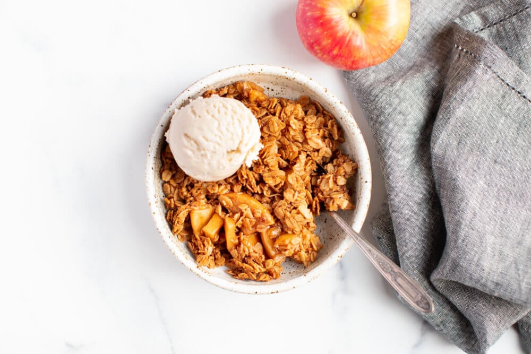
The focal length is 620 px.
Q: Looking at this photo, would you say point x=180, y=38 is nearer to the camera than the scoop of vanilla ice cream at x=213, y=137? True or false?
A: false
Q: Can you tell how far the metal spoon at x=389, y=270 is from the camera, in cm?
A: 41.5 cm
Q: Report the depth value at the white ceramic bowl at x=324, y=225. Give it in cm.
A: 45.0 cm
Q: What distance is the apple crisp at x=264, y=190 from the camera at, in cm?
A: 42.9 cm
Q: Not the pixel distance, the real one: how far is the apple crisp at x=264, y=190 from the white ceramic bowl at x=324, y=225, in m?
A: 0.055 m
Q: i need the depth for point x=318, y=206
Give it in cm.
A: 43.3 cm
